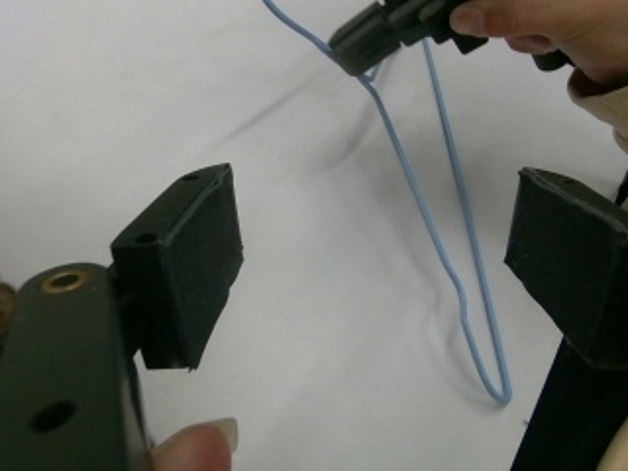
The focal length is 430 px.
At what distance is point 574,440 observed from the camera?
240 millimetres

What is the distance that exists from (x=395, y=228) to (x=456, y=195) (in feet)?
0.221

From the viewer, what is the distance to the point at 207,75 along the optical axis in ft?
1.098

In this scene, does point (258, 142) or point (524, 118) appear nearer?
point (258, 142)

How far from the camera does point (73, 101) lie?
297mm

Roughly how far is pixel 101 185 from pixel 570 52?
0.284 metres

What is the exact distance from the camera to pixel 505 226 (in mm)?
321

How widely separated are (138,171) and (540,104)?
378mm

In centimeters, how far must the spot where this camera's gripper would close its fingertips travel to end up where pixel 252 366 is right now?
15.2

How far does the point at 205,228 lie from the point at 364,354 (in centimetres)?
17.7

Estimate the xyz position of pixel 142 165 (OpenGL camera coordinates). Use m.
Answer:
(-0.109, 0.045, -0.282)

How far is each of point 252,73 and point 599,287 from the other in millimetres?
322

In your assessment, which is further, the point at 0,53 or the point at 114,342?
the point at 0,53

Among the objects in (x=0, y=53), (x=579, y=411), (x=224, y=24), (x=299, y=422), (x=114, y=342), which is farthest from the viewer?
(x=224, y=24)

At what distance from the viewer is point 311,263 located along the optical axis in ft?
0.887

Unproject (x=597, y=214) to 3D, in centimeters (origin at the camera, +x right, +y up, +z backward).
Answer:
(5.5, 0.4, -7.8)

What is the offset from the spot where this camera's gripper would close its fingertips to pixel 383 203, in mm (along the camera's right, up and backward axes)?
(37, 19, -201)

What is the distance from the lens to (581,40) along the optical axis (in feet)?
0.703

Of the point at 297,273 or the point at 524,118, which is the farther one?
the point at 524,118

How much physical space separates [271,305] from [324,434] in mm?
76

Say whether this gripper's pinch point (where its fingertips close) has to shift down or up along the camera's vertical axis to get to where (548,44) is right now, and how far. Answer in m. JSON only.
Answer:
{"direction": "up", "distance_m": 0.104}

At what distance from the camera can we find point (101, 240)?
25.0cm

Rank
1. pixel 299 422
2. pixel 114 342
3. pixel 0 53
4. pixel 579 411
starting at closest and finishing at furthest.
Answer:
pixel 114 342
pixel 299 422
pixel 579 411
pixel 0 53

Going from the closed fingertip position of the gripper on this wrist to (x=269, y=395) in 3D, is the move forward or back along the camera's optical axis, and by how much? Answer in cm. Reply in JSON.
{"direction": "forward", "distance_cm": 11.8}

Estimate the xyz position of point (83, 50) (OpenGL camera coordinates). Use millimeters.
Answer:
(-166, 134, -321)

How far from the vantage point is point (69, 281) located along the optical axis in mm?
79

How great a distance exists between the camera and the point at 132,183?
0.274m
